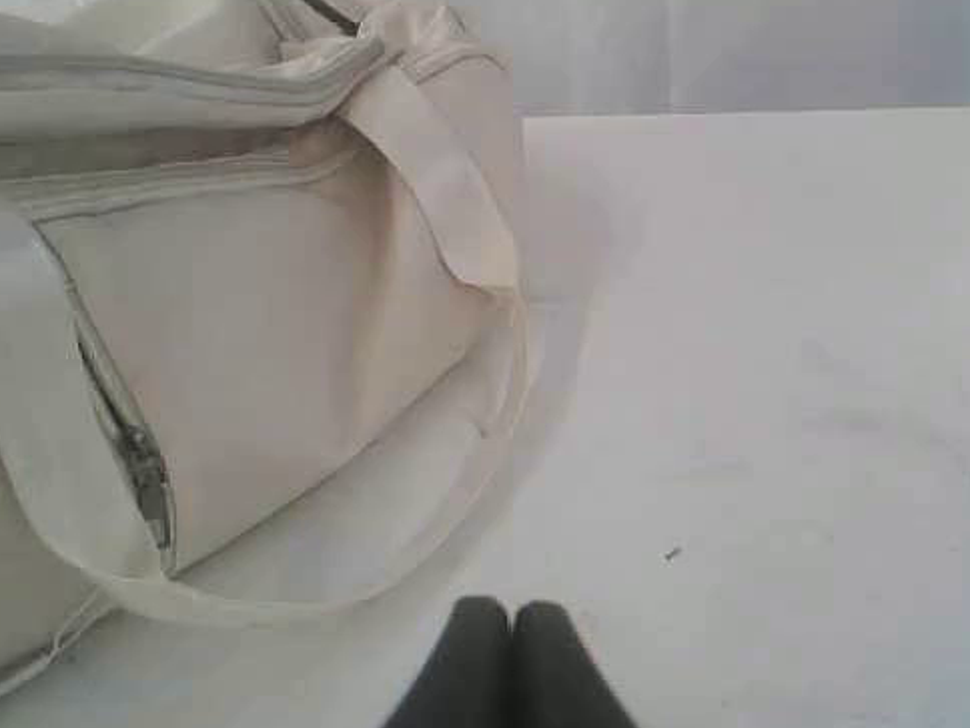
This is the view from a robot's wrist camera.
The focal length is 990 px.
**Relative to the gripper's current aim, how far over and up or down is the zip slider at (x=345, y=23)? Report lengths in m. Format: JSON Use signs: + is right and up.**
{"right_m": -0.055, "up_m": 0.077}

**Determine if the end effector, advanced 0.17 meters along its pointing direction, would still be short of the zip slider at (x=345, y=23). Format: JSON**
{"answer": true}

